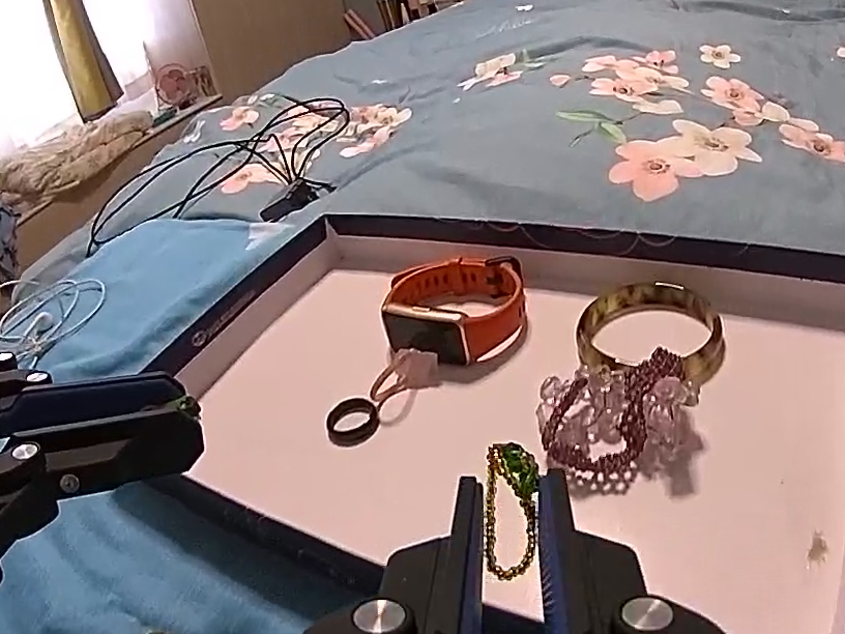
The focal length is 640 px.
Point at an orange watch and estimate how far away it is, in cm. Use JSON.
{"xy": [418, 320], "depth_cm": 26.8}
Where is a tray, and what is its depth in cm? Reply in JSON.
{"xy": [763, 530], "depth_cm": 18.5}
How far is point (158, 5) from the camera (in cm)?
206.3
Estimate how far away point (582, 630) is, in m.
0.08
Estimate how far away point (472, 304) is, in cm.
31.2
